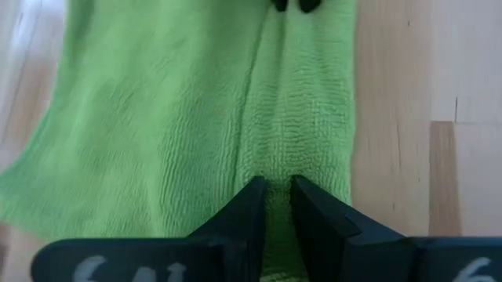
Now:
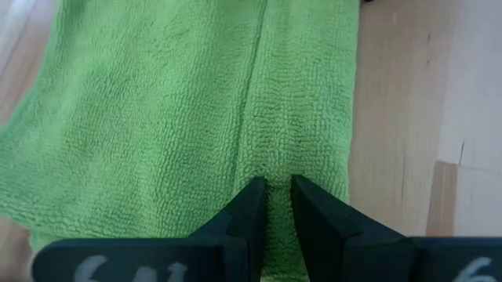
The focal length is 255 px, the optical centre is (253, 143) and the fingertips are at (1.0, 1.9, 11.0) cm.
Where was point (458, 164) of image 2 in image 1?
[454, 121]
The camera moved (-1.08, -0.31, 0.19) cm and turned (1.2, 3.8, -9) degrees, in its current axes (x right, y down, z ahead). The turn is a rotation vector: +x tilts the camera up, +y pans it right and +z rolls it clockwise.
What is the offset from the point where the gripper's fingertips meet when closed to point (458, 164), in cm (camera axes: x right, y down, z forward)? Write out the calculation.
In image 1: (454, 121)
Lens distortion: small
With the camera's turn undone = (454, 121) rotated by (-1.2, -3.8, 9) degrees = (428, 156)
Parallax in x = 428 − 458 = -30 px
Pixels from centre = 428 − 253 = 175 px
Depth = (focal length × move right − pixels from centre × move ahead) / parallax = (255 × (-1.08) − 175 × 0.19) / (-30) = (-275.4 − 33.25) / (-30) = -308.65 / (-30) = 10.3 cm
Right of the camera = (x − centre x) × depth / focal length = (458 − 253) × 10.3 / 255 = 8.3 cm
Down from the camera = (y − centre y) × depth / focal length = (164 − 143) × 10.3 / 255 = 0.8 cm
From the fingertips = (right, down, depth) − fingertips = (8.3, 0.8, 10.3) − (1.0, 1.9, 11.0) = (7.3, -1.1, -0.7) cm
Between the fingers? no
